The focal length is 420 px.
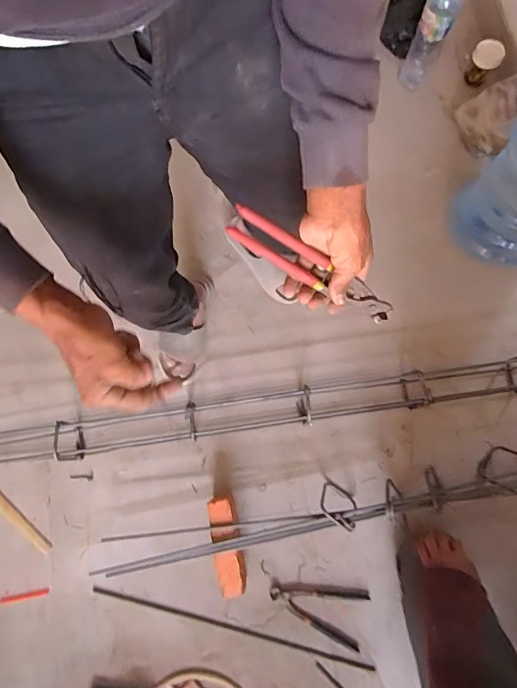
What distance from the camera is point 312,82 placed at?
35.0cm

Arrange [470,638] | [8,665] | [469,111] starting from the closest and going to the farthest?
[470,638], [8,665], [469,111]

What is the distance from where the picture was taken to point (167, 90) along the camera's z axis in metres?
0.41

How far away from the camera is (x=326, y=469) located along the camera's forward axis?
0.98m

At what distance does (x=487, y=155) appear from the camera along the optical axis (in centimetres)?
115.7

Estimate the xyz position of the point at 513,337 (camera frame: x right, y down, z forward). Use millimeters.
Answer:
(646, -17, 1053)

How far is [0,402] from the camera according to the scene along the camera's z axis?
107.5 centimetres

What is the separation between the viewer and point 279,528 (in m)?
0.95

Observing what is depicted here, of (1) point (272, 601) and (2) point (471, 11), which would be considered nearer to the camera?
(1) point (272, 601)

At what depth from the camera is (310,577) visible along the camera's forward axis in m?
0.92

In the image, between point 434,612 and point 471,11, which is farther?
point 471,11

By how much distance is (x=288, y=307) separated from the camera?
42.62 inches

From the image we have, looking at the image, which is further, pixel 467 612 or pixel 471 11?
pixel 471 11

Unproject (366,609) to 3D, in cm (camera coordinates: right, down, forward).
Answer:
(23.2, 57.1, 89.2)

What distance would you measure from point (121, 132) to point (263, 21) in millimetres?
175

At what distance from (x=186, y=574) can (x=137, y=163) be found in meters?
0.87

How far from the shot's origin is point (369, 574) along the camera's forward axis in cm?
91.9

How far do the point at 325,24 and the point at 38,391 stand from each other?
1.00 metres

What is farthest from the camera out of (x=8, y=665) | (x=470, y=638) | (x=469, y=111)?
(x=469, y=111)

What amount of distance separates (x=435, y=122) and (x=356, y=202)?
3.367 feet

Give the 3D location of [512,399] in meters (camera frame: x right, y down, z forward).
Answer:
(0.632, 0.138, 1.032)

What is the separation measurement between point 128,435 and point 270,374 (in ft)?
1.22

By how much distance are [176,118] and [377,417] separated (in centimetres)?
81.1
